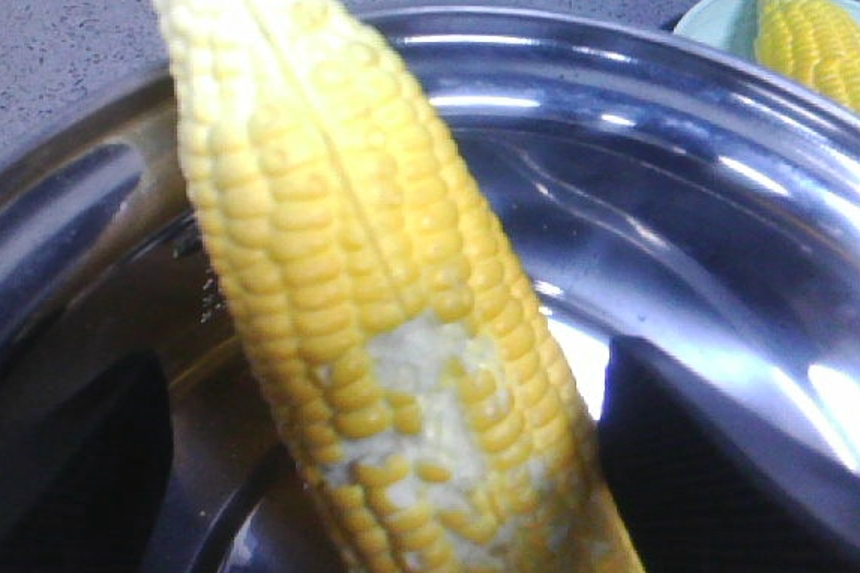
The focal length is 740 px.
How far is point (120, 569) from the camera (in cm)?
9.8
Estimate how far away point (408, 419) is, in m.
0.097
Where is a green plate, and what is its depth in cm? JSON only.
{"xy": [722, 21], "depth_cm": 32.8}
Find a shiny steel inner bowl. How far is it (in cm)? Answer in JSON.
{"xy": [686, 198], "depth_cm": 16.4}
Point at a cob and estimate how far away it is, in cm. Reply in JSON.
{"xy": [433, 420], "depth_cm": 9.8}
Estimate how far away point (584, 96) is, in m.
0.155
